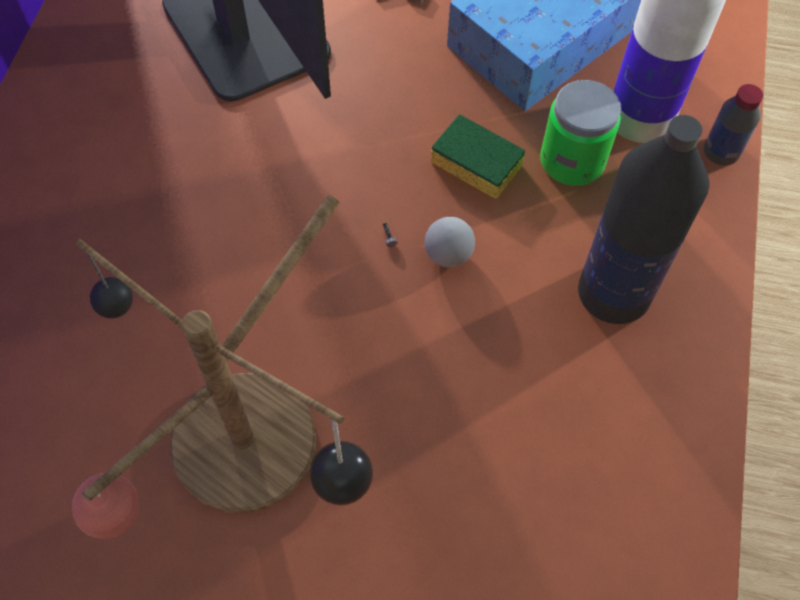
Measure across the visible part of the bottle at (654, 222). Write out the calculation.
Real size ≈ 8.4 cm
Opposite edges: (608, 199), (684, 237)
Size in the image = sqrt((684 - 608)^2 + (237 - 199)^2) = 85 px
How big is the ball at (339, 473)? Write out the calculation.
Real size ≈ 5.4 cm
Opposite edges: (318, 495), (363, 451)
Size in the image = sqrt((363 - 318)^2 + (495 - 451)^2) = 63 px
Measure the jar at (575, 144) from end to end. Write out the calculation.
Real size ≈ 12.8 cm
Opposite edges: (563, 182), (596, 82)
Size in the image = sqrt((596 - 563)^2 + (182 - 82)^2) = 105 px
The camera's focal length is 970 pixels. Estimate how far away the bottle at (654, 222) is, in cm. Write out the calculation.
Distance = focal length * real size / size in the image = 970 * 8.4 / 85 = 95.9 cm
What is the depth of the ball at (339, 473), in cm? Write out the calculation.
Distance = focal length * real size / size in the image = 970 * 5.4 / 63 = 83.1 cm
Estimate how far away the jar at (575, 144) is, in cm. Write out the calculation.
Distance = focal length * real size / size in the image = 970 * 12.8 / 105 = 118.2 cm
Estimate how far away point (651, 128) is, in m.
1.223
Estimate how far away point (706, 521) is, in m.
1.020
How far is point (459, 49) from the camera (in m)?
1.302
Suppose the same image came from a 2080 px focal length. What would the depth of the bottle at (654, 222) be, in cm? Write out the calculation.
Distance = focal length * real size / size in the image = 2080 * 8.4 / 85 = 205.6 cm
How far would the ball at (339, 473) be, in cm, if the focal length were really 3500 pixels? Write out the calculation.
Distance = focal length * real size / size in the image = 3500 * 5.4 / 63 = 300.0 cm
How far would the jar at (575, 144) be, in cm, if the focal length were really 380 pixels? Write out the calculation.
Distance = focal length * real size / size in the image = 380 * 12.8 / 105 = 46.3 cm
